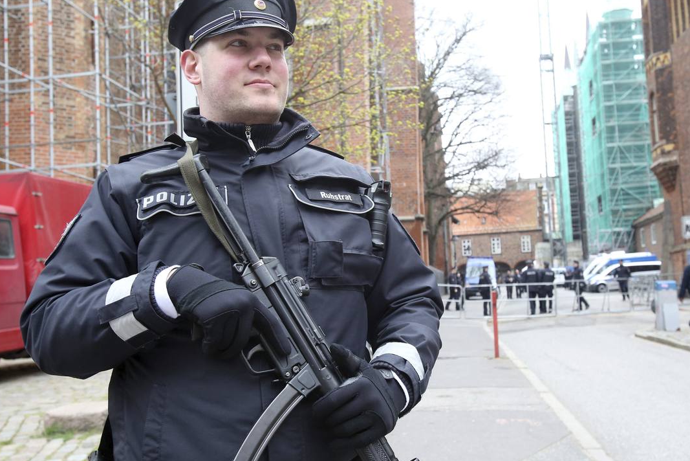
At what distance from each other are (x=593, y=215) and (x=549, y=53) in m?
17.0

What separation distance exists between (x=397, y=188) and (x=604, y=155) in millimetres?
25336

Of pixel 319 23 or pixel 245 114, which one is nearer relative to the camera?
pixel 245 114

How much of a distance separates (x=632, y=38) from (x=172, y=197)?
178ft

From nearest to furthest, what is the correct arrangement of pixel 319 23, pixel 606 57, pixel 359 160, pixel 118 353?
pixel 118 353
pixel 319 23
pixel 359 160
pixel 606 57

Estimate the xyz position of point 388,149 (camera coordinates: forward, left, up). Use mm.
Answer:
(26762, -1588, 2971)

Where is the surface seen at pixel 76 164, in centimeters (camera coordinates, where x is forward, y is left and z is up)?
(1581, 582, 143)

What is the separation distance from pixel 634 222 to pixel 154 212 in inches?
2160

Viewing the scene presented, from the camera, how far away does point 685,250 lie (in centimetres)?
3091

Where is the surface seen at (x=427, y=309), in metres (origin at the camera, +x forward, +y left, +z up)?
(2.14, -0.24, -0.23)

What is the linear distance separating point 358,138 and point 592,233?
170 feet

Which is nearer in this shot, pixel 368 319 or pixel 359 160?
pixel 368 319

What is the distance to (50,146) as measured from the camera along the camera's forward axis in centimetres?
1571

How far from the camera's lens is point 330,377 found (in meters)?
1.79

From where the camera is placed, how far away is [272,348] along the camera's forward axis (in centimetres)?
177

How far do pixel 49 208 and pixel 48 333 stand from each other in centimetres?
957

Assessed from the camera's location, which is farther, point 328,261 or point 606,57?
point 606,57

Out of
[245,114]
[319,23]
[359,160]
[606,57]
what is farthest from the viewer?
[606,57]

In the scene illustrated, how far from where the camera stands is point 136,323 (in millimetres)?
1647

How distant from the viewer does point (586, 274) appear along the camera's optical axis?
51772 millimetres

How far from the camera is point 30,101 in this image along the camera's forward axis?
15.9 m

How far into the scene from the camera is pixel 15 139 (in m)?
16.0

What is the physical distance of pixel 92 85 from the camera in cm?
1640
